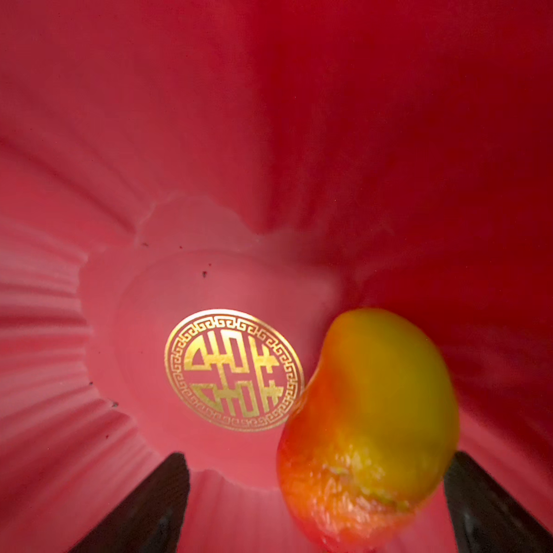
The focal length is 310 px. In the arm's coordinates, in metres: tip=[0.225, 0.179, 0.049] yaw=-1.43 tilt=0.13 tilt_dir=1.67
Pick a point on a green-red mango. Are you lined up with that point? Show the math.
Green-red mango: at (366, 407)
Spot straight below the gripper: (320, 465)
Error right in the image: about 0.012 m
Error up in the image: about 0.026 m
Image right, in the arm's axes = (cos(yaw), sin(yaw)) = (cos(-1.43), sin(-1.43)) = (0.140, -0.990)
Image up, in the arm's axes = (-sin(yaw), cos(yaw)) = (0.990, 0.140)
Move = error right * image right + error up * image up = 0.012 * (0.140, -0.990) + 0.026 * (0.990, 0.140) = (0.027, -0.008) m
Target = tip + move = (0.225, 0.179) + (0.027, -0.008) = (0.252, 0.171) m
Length of the move = sqrt(0.027^2 + (-0.008)^2) = 0.028 m
Lined up (within 0.02 m)? 0.028 >= 0.02, so no
